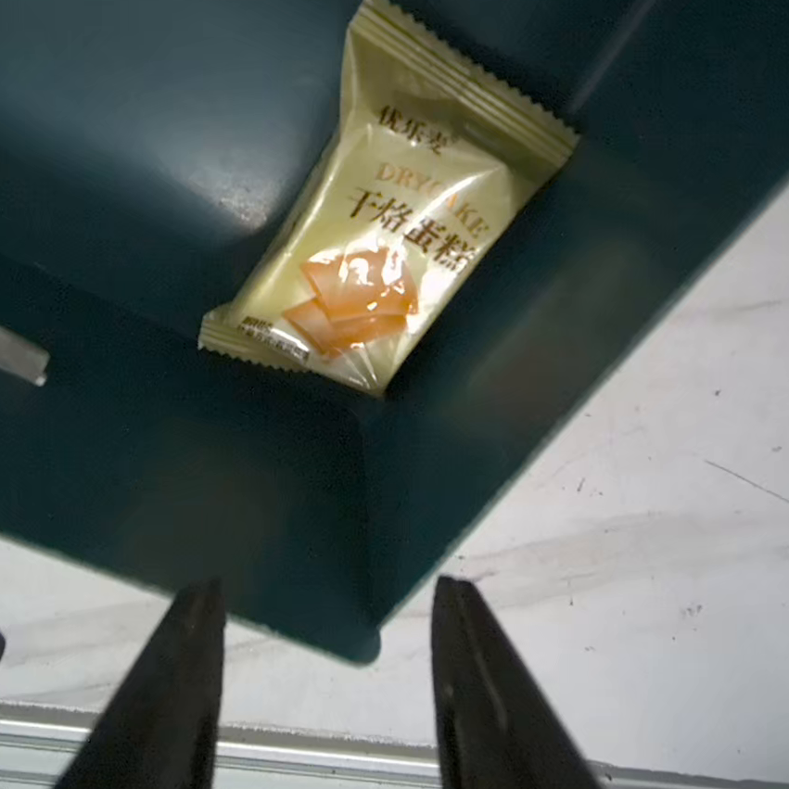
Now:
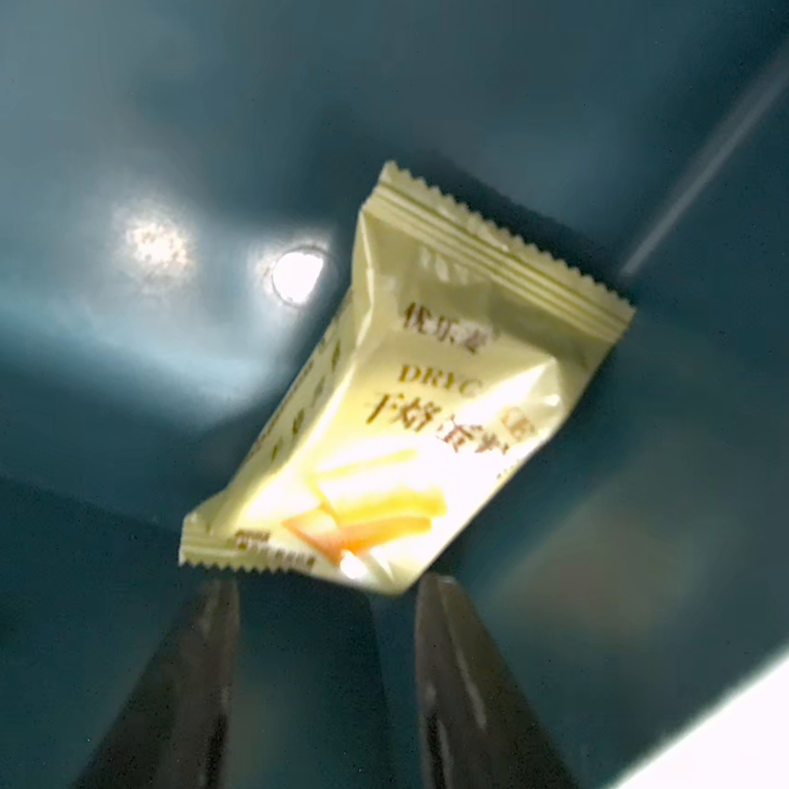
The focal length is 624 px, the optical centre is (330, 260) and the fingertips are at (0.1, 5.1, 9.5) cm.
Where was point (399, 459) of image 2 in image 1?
[377, 255]
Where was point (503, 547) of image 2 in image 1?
[464, 351]
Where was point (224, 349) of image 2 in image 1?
[242, 172]
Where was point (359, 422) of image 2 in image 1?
[344, 216]
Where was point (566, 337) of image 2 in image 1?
[518, 153]
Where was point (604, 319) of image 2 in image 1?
[552, 143]
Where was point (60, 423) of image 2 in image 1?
[108, 232]
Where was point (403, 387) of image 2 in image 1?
[381, 185]
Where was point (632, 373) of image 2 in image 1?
[574, 194]
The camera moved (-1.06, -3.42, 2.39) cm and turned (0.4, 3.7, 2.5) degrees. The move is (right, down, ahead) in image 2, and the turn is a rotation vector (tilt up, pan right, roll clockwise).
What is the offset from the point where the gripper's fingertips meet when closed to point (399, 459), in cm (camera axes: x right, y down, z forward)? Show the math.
Same point in image 1: (377, 255)
Lens distortion: small
With the camera's turn undone = (377, 255) rotated by (-0.4, -3.7, -2.5) degrees = (336, 258)
Disparity in y = 258 - 459 = -201 px
Pixels from centre = 258 - 260 = -2 px
Depth = (focal length * move down - pixels from centre * move ahead) / disparity = (624 * (-3.42) - (-2) * 2.39) / (-201) = (-2134.08 - (-4.78)) / (-201) = -2129.3 / (-201) = 10.6 cm
Right of the camera ~ 1.2 cm
Down from the camera ~ 3.1 cm
Offset = (right, down, depth) - fingertips = (1.2, 3.1, 10.6) - (0.1, 5.1, 9.5) = (1.1, -2.0, 1.1) cm
If I closed now, would that point be between the fingertips? no
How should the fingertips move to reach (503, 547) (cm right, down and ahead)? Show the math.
Same point in image 1: (464, 351)
Lens distortion: small
With the camera's turn undone = (464, 351) rotated by (-0.4, -3.7, -2.5) degrees = (426, 349)
Disparity in y = 349 - 547 = -198 px
Pixels from centre = 349 - 260 = 89 px
Depth = (focal length * move down - pixels from centre * move ahead) / disparity = (624 * (-3.42) - 89 * 2.39) / (-198) = (-2134.08 - 212.71) / (-198) = -2346.79 / (-198) = 11.9 cm
Right of the camera ~ 3.3 cm
Down from the camera ~ 5.1 cm
Offset = (right, down, depth) - fingertips = (3.3, 5.1, 11.9) - (0.1, 5.1, 9.5) = (3.2, 0.0, 2.4) cm
If I closed now, would that point be between the fingertips? no
